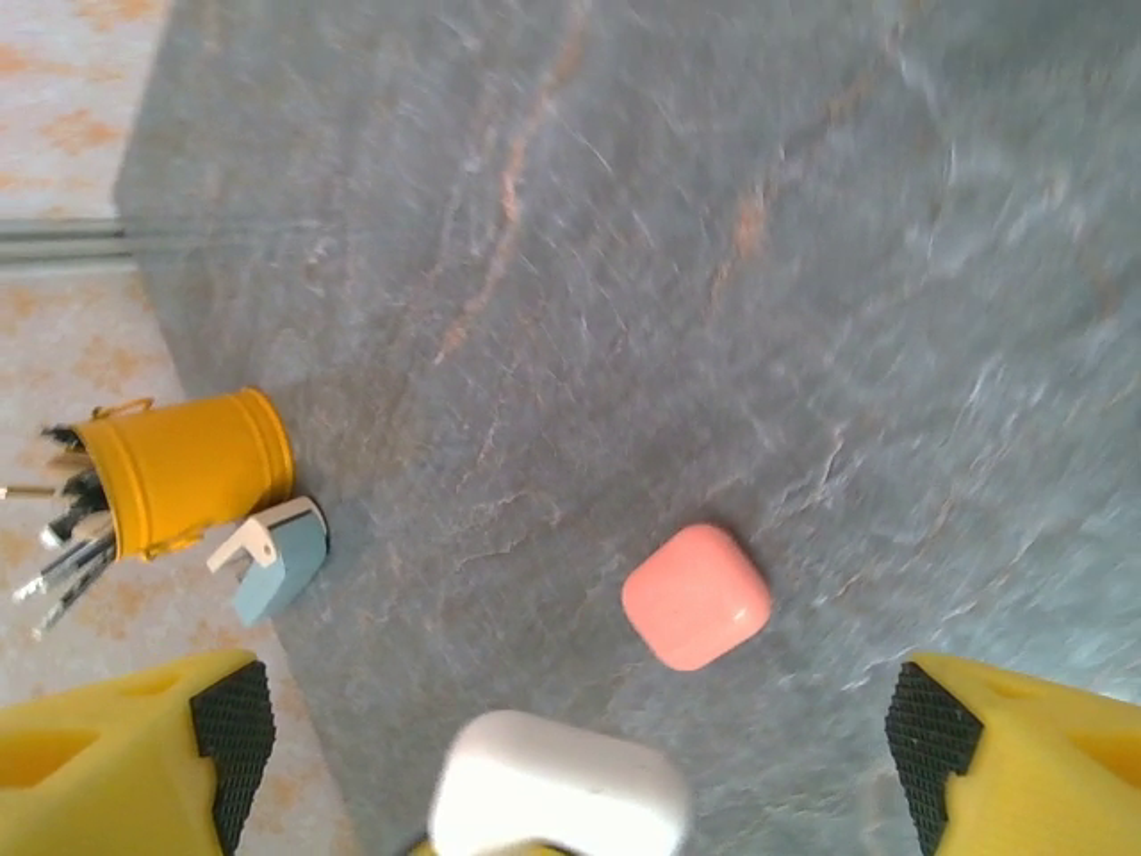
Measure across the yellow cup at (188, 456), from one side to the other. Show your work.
Actual span ≈ 8.3 cm
Edges: (172, 407), (212, 525)
Span in pixels = √((212 − 172)² + (525 − 407)²) = 125 px
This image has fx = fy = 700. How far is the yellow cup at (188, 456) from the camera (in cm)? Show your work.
Depth = focal length × actual span ÷ span in pixels = 700 × 8.3 ÷ 125 = 46.5 cm
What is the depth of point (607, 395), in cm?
28.5
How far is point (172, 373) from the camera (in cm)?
68.8
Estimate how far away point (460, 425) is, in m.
0.356
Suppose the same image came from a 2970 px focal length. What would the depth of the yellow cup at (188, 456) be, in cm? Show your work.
Depth = focal length × actual span ÷ span in pixels = 2970 × 8.3 ÷ 125 = 197.2 cm
